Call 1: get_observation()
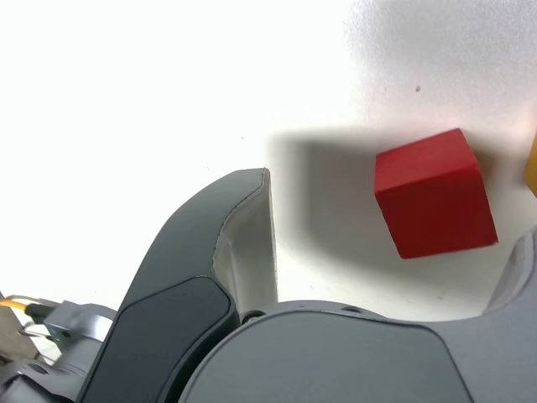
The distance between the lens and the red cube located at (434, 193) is 13 cm.
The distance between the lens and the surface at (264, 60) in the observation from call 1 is 16 cm.
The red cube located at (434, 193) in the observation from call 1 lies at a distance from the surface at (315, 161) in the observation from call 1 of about 7 cm.
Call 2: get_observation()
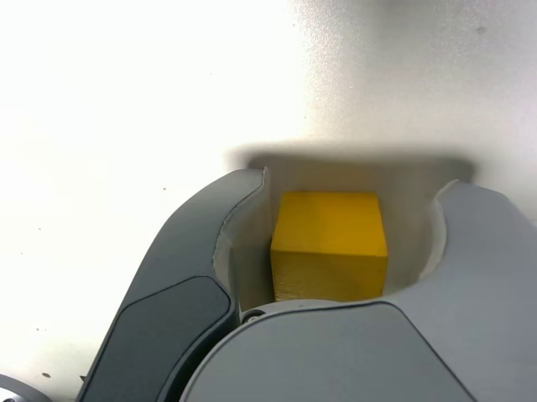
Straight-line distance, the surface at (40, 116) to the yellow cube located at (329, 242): 14 cm.
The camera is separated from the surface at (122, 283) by 21 cm.
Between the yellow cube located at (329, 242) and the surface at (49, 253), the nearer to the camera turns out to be the yellow cube located at (329, 242).
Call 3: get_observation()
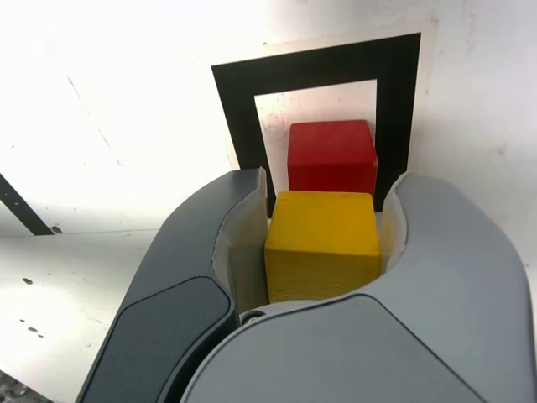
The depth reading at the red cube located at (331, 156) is 15 cm.
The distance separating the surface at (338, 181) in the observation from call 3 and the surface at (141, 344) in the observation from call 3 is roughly 11 cm.
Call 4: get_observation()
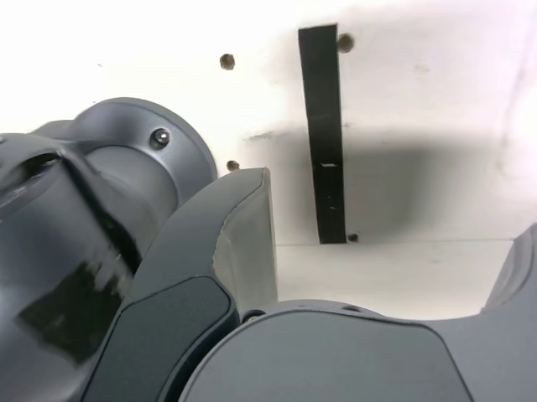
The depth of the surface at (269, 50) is 18 cm.
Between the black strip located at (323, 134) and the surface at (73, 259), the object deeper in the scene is the black strip located at (323, 134).
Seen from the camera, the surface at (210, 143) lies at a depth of 21 cm.
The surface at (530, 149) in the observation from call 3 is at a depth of 17 cm.
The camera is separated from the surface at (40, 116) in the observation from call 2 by 15 cm.
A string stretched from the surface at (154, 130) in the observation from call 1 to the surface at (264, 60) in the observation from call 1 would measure 8 cm.
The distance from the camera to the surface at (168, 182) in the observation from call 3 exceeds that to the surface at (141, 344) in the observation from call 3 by 15 cm.
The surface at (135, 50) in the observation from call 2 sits 12 cm from the camera.
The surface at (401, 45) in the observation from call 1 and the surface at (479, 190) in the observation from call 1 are 7 cm apart.
